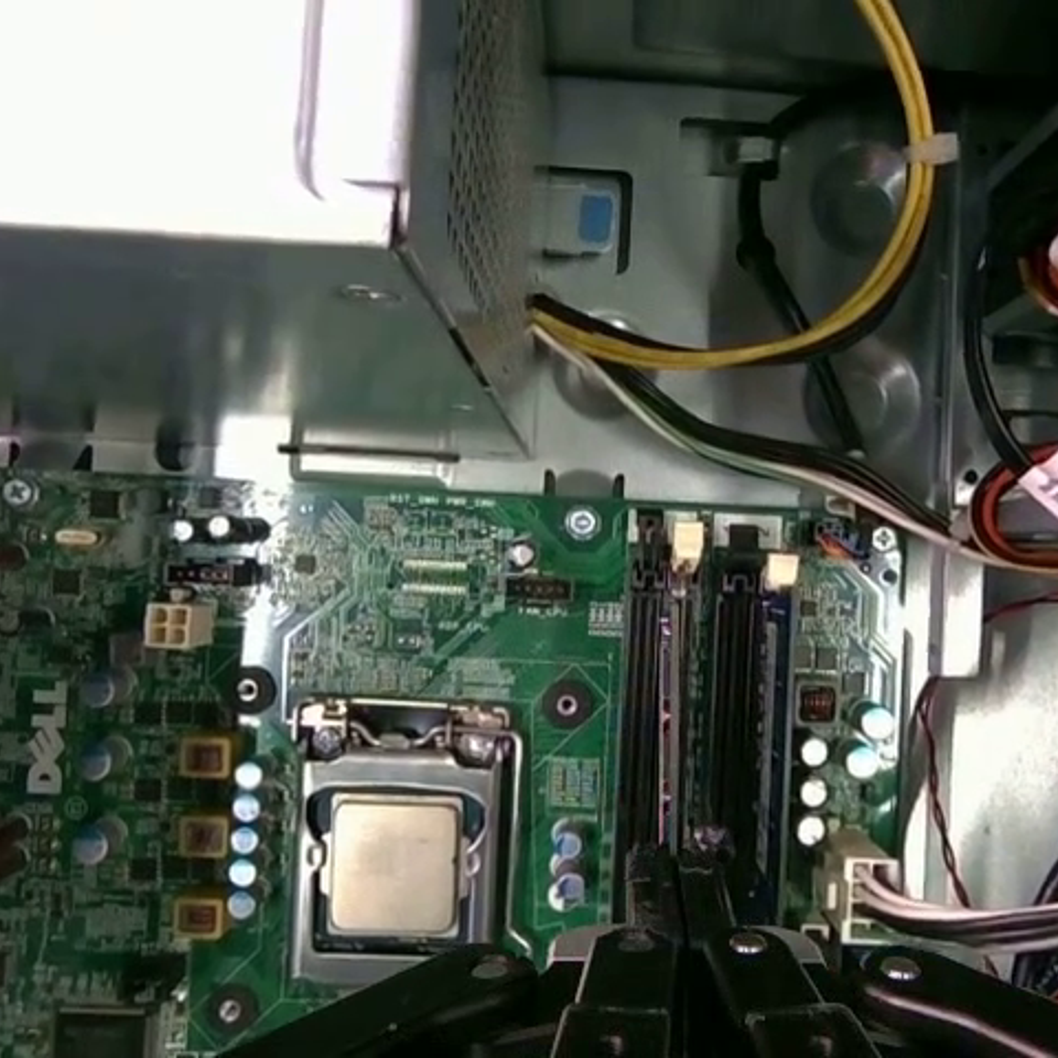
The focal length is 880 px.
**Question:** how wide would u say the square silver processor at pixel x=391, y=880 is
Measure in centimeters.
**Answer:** The real width of the square silver processor at pixel x=391, y=880 is roughly 3.0 cm.

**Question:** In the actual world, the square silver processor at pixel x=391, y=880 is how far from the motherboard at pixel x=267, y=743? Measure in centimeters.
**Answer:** Between the square silver processor at pixel x=391, y=880 and the motherboard at pixel x=267, y=743, the distance is 4.3 cm.

